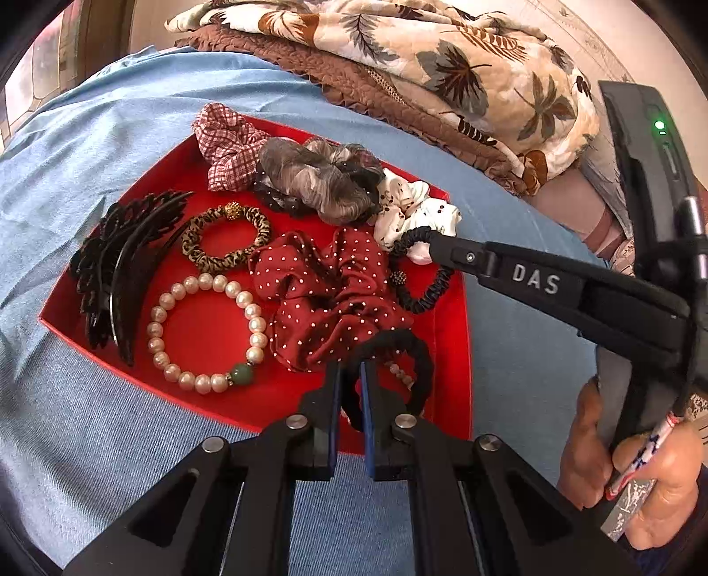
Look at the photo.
lens-to-surface at 409,311 distance: 191 mm
Distance (the surface at 270,393, the surface at 421,219): 162 mm
camera range to the surface at 421,219: 199 mm
d(the surface at 343,322, the surface at 493,364): 150 mm
